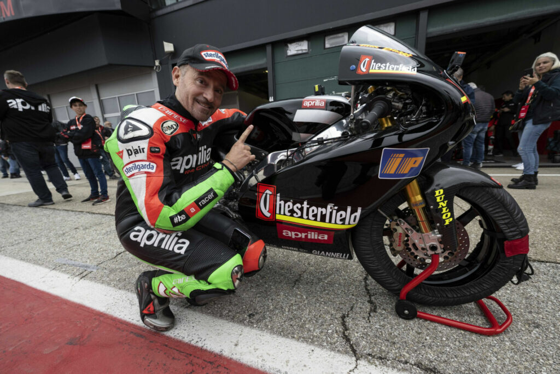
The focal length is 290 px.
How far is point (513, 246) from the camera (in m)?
1.026
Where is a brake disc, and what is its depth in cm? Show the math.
Position in the image: (423, 253)
Edges: (390, 243), (467, 252)
Apparent size = sqrt((467 - 390)^2 + (252 - 243)^2) = 78 px
Actual size: about 30.8 cm
Distance = focal length * actual size / apparent size = 290 * 30.8 / 78 = 114.5 cm
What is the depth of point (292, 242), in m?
1.178
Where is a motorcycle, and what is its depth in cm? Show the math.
Position in the image: (381, 178)
Edges: (258, 107), (525, 265)
Apparent size = sqrt((525 - 258)^2 + (265 - 107)^2) = 310 px
Actual size: about 115.7 cm
Distance = focal length * actual size / apparent size = 290 * 115.7 / 310 = 108.2 cm
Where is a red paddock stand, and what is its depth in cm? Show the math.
Position in the image: (413, 311)
Edges: (400, 290), (507, 327)
Apparent size = sqrt((507 - 400)^2 + (327 - 290)^2) = 113 px
Actual size: about 42.4 cm
Distance = focal length * actual size / apparent size = 290 * 42.4 / 113 = 108.8 cm
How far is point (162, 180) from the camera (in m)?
0.994
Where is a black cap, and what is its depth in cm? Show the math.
Position in the image: (208, 62)
Edges: (185, 50), (238, 84)
Apparent size = sqrt((238 - 185)^2 + (84 - 50)^2) = 63 px
Actual size: about 23.7 cm
Distance = focal length * actual size / apparent size = 290 * 23.7 / 63 = 109.1 cm
